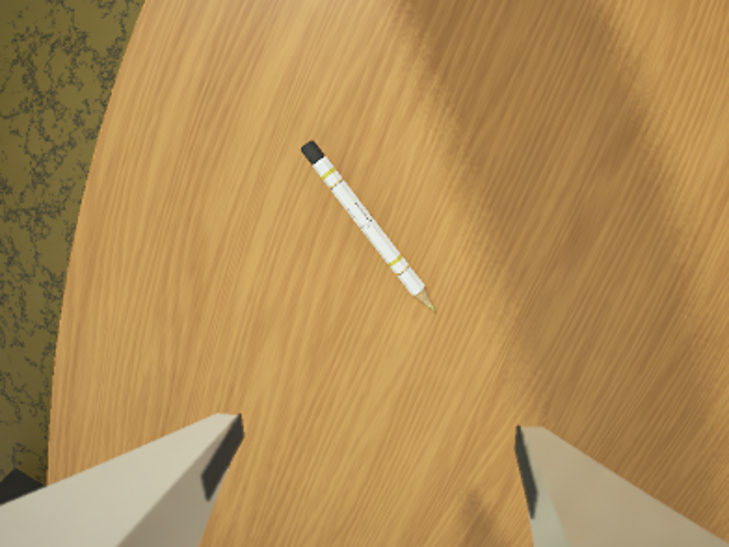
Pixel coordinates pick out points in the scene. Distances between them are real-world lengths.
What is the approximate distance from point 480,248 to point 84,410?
291mm

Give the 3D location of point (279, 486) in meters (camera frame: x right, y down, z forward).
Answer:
(-0.059, 0.142, 0.345)

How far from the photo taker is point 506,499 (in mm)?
332

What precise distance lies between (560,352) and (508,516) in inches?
4.94

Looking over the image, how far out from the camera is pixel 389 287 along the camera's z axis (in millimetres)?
300

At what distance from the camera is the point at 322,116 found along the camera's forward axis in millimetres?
279

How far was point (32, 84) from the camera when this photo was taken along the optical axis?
1209 millimetres

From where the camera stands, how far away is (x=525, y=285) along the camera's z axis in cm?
29.2

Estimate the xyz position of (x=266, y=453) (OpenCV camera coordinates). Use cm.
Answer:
(-6.5, 11.5, 33.8)

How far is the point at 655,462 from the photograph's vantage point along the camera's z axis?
12.42 inches

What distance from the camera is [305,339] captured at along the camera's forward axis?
31.3cm

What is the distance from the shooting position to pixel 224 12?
26.8 centimetres
